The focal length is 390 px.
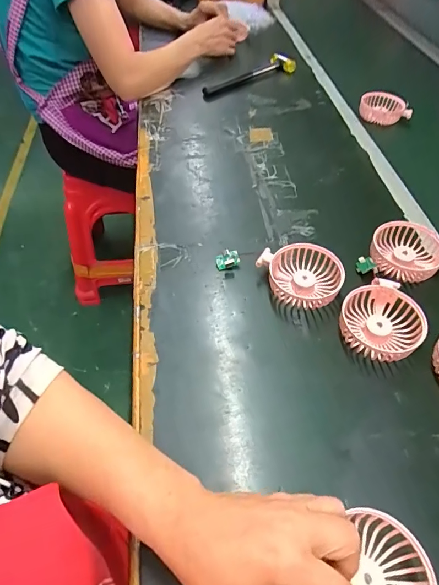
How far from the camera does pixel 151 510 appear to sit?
279mm

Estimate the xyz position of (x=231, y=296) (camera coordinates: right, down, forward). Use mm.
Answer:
(15, 5, 488)

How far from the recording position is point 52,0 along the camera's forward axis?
0.684 meters

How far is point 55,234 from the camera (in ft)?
4.731

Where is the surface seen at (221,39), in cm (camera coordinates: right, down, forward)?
(0.5, -56.4, 86.2)

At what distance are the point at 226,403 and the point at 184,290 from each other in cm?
15.5

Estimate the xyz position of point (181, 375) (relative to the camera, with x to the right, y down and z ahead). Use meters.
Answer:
(-0.041, 0.089, 0.418)

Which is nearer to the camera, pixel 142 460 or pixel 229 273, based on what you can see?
pixel 142 460

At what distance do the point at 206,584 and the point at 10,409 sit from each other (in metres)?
0.187

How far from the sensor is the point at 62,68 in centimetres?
79.9

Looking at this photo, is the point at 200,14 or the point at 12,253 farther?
the point at 12,253

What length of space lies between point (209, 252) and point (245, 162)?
21.1cm

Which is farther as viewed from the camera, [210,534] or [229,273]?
[229,273]

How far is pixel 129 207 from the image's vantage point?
1041mm

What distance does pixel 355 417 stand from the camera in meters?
0.390

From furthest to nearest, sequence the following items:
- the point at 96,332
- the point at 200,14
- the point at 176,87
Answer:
the point at 96,332 → the point at 200,14 → the point at 176,87

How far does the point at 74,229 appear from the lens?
3.757 feet

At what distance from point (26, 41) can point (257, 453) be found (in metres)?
0.855

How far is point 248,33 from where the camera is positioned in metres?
0.951

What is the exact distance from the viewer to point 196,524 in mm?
269

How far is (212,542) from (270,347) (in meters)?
0.219

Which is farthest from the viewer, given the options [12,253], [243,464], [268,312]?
[12,253]

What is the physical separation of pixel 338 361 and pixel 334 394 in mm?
41
